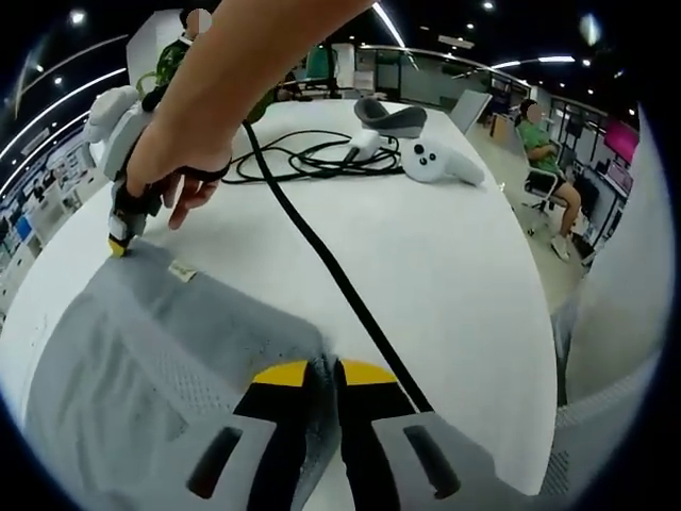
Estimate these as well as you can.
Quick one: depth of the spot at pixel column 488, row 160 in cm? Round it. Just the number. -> 270
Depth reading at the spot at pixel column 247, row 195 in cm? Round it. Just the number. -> 27
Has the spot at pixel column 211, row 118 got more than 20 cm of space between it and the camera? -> no
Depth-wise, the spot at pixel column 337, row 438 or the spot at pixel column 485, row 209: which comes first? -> spot at pixel column 337, row 438
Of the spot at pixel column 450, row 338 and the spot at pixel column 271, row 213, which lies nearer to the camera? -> spot at pixel column 450, row 338
